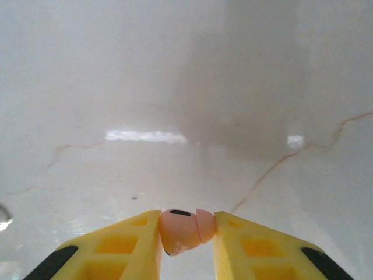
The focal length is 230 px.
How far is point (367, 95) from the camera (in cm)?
8.0
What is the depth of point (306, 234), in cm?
12.5
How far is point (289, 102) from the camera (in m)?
0.088
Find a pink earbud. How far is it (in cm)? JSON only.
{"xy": [181, 231], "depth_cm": 8.4}
